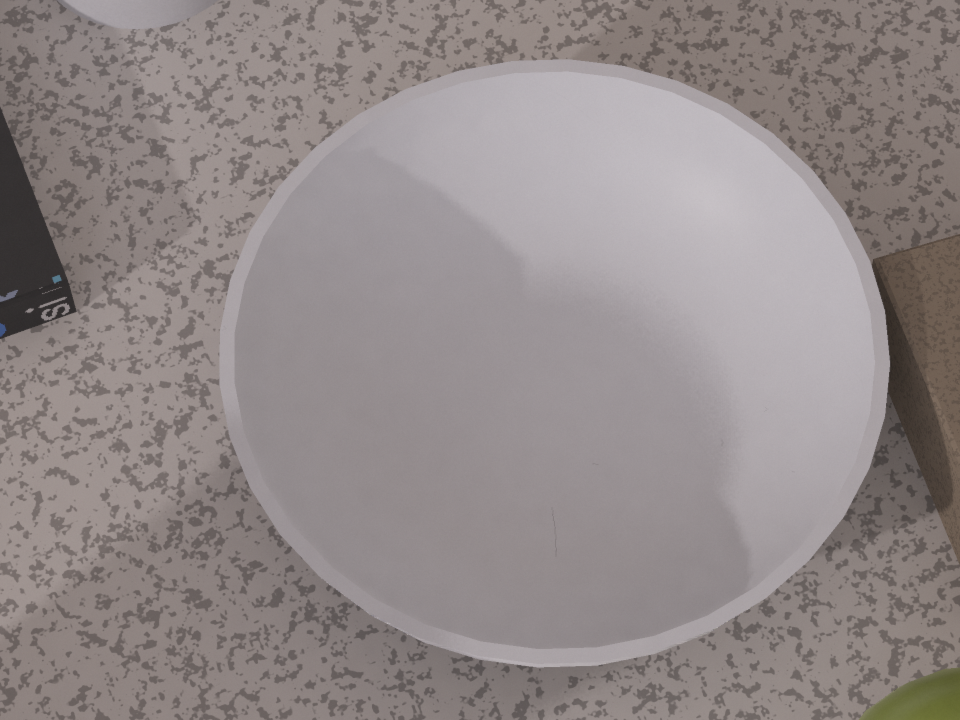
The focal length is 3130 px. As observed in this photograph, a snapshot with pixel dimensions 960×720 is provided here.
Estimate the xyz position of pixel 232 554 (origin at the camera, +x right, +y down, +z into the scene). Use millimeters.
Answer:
(-51, 40, 646)

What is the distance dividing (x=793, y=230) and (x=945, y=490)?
0.206ft

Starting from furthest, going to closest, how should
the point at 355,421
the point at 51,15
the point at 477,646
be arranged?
1. the point at 51,15
2. the point at 355,421
3. the point at 477,646

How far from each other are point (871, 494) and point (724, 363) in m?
0.041

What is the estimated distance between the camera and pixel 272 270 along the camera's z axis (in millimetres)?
645

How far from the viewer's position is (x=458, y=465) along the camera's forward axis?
2.134ft

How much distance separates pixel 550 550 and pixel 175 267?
10.5 centimetres

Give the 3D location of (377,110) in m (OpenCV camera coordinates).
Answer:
(-0.021, -0.052, 0.652)

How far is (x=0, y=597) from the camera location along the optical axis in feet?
2.108

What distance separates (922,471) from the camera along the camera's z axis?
65.2cm

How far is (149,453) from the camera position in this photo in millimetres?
656

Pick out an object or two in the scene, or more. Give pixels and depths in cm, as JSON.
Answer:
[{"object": "bowl", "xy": [554, 362], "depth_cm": 66.0}]

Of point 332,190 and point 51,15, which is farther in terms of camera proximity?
point 51,15

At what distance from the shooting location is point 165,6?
693 millimetres

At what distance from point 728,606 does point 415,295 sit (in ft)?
0.350

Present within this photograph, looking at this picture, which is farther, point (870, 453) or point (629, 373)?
point (629, 373)

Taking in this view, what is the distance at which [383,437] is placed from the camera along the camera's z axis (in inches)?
25.72

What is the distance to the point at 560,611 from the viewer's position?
2.067 feet
